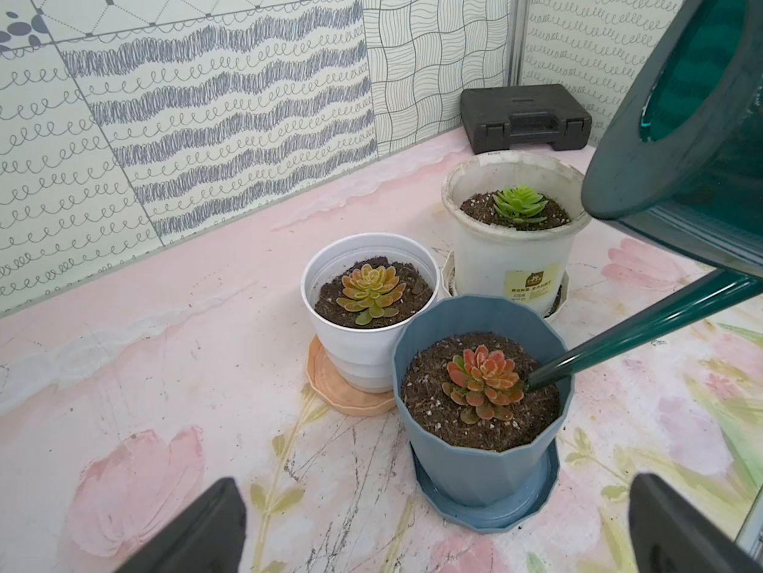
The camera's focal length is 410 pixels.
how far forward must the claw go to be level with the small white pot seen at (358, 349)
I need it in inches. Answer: 8.8 inches
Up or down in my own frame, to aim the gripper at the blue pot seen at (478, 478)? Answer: Down
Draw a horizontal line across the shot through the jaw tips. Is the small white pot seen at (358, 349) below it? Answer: Nope
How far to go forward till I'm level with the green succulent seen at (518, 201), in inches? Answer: 15.0 inches
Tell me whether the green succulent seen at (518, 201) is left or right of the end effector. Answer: Right
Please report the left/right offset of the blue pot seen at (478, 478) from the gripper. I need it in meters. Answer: Right: 0.029 meters
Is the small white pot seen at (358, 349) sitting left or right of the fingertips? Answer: Left
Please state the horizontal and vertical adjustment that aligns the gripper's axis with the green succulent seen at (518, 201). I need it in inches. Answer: Right: 3.6 inches; down: 2.2 inches
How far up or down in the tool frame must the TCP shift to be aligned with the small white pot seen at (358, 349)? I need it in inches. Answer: Down: 5.1 inches
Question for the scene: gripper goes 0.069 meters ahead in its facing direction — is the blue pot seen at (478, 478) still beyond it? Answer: Yep
